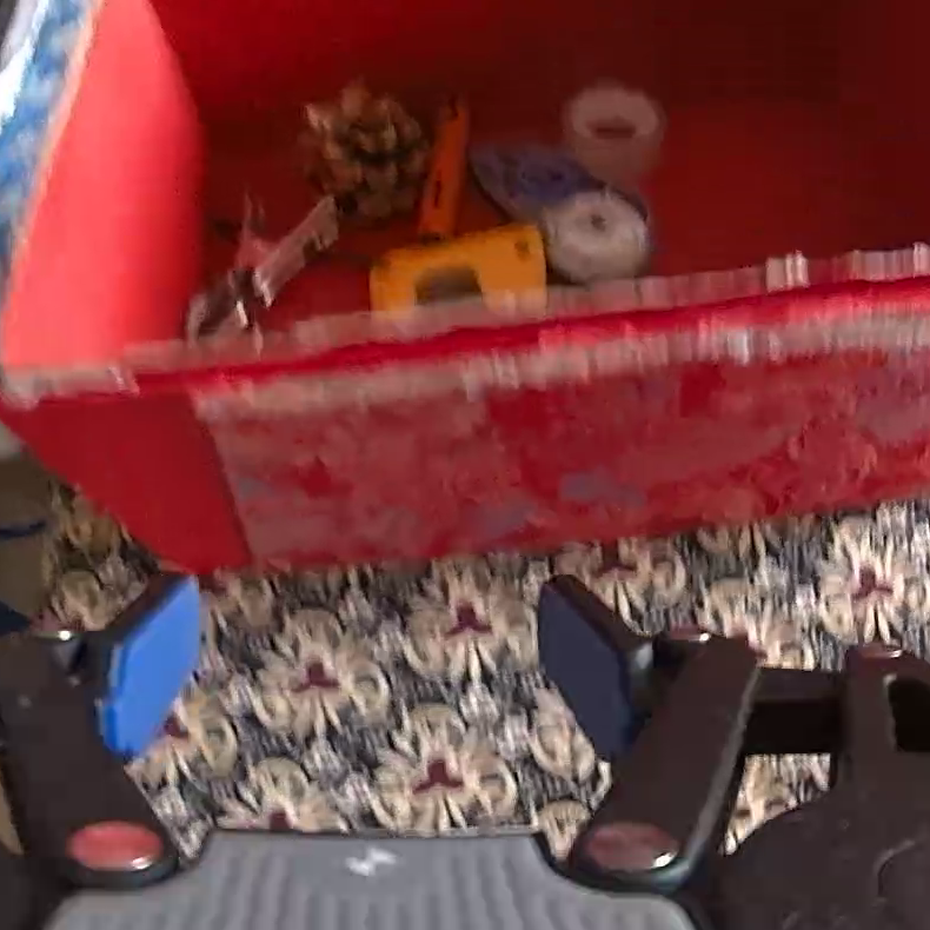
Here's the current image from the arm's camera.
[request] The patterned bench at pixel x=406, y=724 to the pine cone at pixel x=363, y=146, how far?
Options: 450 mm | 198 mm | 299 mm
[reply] 198 mm
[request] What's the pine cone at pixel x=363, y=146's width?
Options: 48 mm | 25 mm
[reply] 48 mm
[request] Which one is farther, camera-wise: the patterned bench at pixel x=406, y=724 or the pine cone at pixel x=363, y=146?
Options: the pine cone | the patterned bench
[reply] the pine cone
